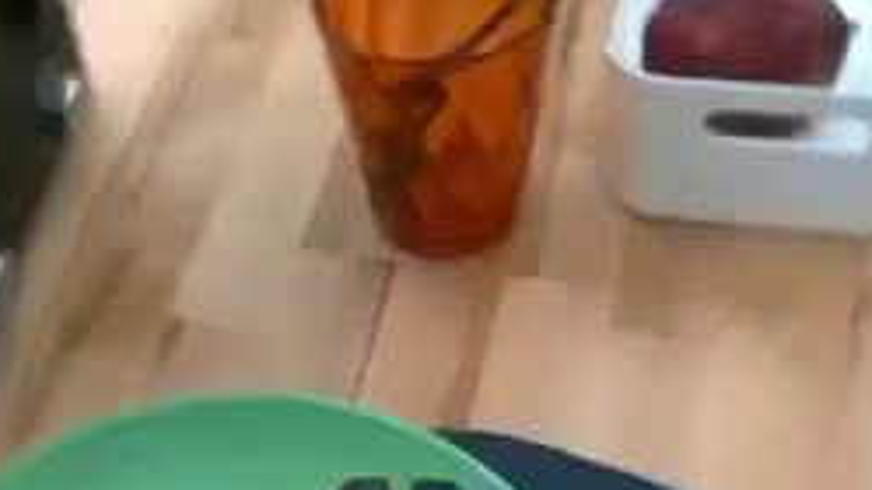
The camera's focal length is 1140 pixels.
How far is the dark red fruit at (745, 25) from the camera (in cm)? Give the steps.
Actual size ≈ 7.5 cm
Opposite edges: (649, 20), (849, 32)
Size in the image = √((849 − 649)² + (32 − 20)²) = 200 px
Depth = focal length × actual size ÷ size in the image = 1140 × 7.5 ÷ 200 = 42.8 cm
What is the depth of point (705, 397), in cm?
41.3
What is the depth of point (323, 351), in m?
0.449
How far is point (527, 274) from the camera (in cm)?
45.8
